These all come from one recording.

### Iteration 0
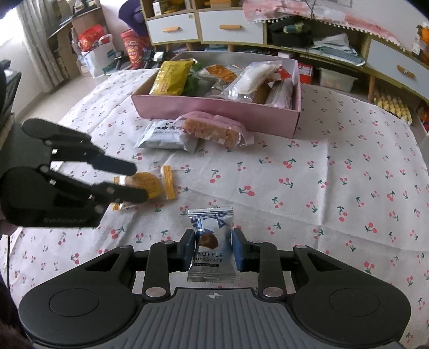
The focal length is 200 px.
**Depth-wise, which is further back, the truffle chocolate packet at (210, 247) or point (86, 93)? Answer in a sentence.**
Out of the truffle chocolate packet at (210, 247) and point (86, 93), the one further from the camera is point (86, 93).

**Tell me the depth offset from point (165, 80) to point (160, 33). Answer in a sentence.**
The front-to-back separation from point (165, 80) back to point (160, 33) is 711 millimeters.

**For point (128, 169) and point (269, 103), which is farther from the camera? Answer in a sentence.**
Looking at point (128, 169) and point (269, 103), the one further back is point (269, 103).


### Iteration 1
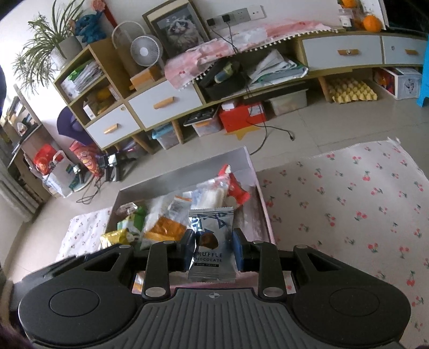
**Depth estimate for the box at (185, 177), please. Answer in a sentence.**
Measured from the camera, the box at (185, 177) is 331 millimeters away.

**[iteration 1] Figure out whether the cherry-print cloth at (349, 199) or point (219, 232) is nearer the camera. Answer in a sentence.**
Between point (219, 232) and the cherry-print cloth at (349, 199), the one closer to the camera is point (219, 232).

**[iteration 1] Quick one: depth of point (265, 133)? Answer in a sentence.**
Point (265, 133) sits 913 millimeters from the camera.

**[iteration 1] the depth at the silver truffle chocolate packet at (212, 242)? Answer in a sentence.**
The z-distance from the camera to the silver truffle chocolate packet at (212, 242) is 129 millimeters.

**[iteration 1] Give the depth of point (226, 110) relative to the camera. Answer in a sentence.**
Point (226, 110) lies at roughly 960 millimeters from the camera.

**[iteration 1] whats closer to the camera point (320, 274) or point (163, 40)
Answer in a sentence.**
Of point (320, 274) and point (163, 40), the one in front from the camera's view is point (320, 274).

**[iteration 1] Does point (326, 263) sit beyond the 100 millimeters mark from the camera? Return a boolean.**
False

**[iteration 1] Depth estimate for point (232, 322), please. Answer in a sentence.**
Point (232, 322) is at a depth of 44 millimeters.

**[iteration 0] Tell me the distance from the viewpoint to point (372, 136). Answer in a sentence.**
The scene depth at point (372, 136) is 241 millimeters.

